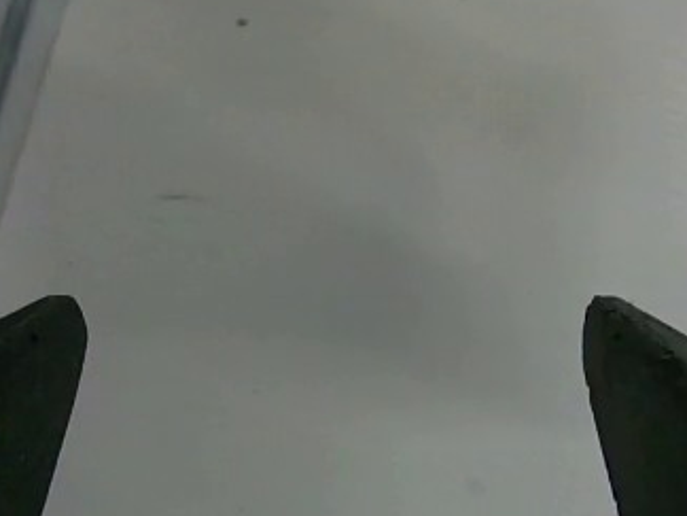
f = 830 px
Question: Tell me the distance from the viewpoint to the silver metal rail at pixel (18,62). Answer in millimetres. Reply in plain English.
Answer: The distance between the camera and the silver metal rail at pixel (18,62) comes out to 264 millimeters.

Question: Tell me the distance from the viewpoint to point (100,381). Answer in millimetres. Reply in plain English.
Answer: The distance between the camera and point (100,381) comes out to 269 millimeters.

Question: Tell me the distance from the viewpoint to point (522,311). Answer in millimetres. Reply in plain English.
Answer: The distance between the camera and point (522,311) comes out to 230 millimeters.

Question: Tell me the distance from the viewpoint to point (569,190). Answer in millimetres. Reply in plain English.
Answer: The distance between the camera and point (569,190) comes out to 221 millimeters.

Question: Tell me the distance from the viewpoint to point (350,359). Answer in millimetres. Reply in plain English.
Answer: The distance between the camera and point (350,359) comes out to 246 millimeters.

